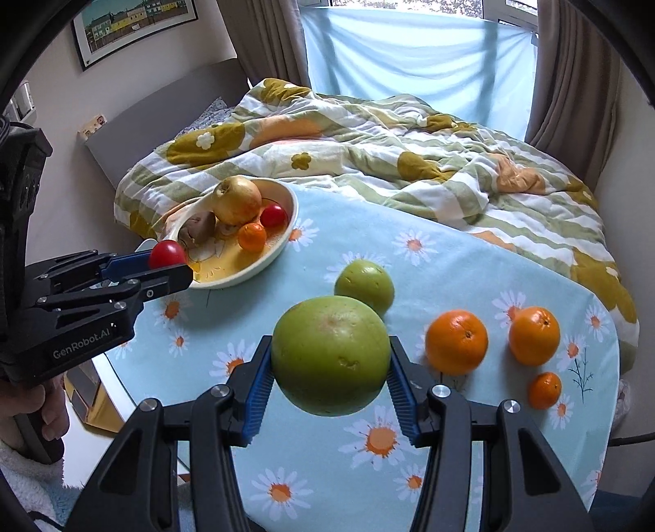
* **the large green fruit at [330, 350] span across:** 4.6 cm.
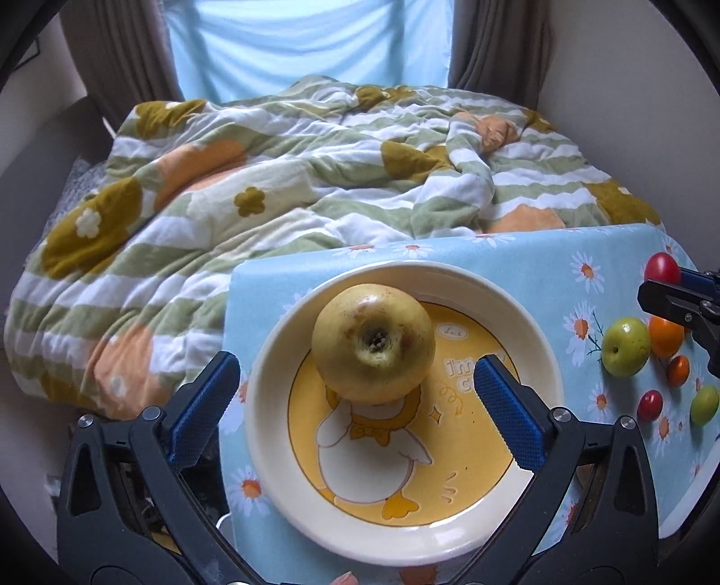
* **the yellow apple at [373, 336] span across:** 6.6 cm.
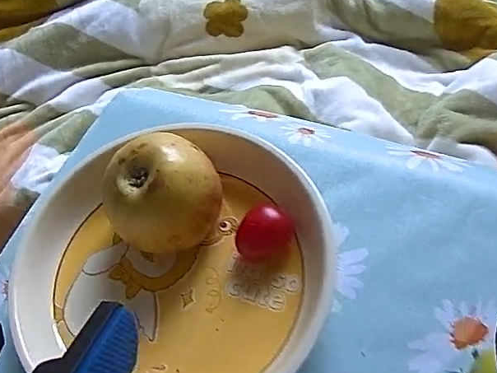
* **the small glossy red tomato at [262, 236] span across:** 3.0 cm.
